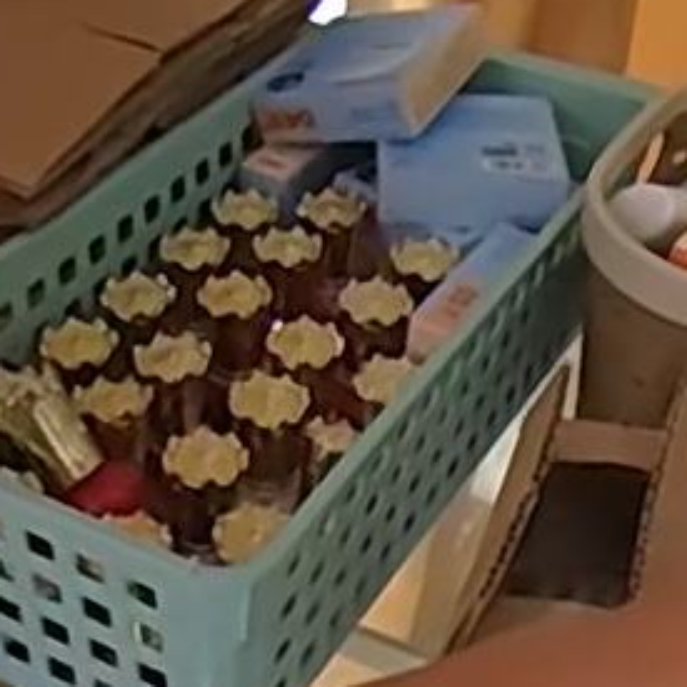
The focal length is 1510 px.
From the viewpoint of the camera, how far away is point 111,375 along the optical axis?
0.44m

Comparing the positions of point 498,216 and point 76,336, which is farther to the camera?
point 498,216

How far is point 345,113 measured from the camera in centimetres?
51.2

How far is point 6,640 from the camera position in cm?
40.2

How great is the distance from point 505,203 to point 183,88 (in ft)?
0.37

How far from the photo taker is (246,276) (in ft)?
1.57

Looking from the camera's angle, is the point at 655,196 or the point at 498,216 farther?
the point at 498,216

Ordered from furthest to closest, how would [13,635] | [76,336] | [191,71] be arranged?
[191,71]
[76,336]
[13,635]

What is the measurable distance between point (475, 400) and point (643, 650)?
22.8 centimetres

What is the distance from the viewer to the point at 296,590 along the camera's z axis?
37.5cm

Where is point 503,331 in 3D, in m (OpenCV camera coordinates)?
(0.049, -0.004, 0.466)

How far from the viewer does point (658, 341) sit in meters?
0.44

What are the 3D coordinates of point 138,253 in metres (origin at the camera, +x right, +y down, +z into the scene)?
(-0.066, -0.029, 0.491)

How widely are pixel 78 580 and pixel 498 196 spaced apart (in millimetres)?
207

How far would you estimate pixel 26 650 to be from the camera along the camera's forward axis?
399mm

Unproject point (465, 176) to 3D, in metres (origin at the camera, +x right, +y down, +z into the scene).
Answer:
(0.041, -0.056, 0.505)

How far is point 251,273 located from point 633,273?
12.3cm

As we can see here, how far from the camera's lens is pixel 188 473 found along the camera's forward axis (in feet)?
1.32

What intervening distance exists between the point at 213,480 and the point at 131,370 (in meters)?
0.05

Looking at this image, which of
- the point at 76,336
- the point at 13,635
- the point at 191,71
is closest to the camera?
the point at 13,635

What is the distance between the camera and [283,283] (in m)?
0.48

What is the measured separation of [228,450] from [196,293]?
0.07m
